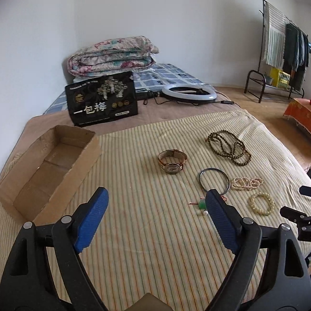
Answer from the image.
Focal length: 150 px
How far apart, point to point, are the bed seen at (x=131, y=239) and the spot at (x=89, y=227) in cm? ~15.8 cm
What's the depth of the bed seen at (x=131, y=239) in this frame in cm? 20.6 cm from the camera.
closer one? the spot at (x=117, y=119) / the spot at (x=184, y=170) Going with the spot at (x=184, y=170).
